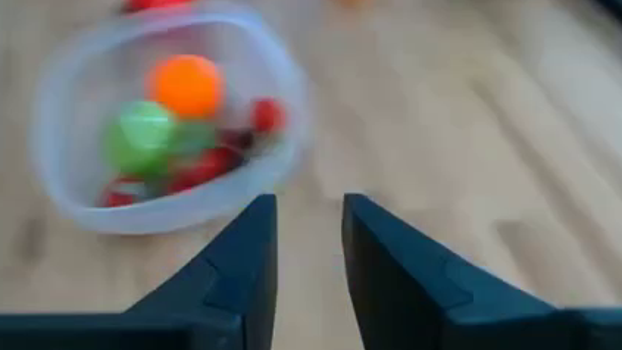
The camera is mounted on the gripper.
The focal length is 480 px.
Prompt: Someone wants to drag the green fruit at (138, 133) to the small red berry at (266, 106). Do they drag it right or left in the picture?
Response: Right

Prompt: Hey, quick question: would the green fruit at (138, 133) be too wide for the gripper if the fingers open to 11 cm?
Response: Nope

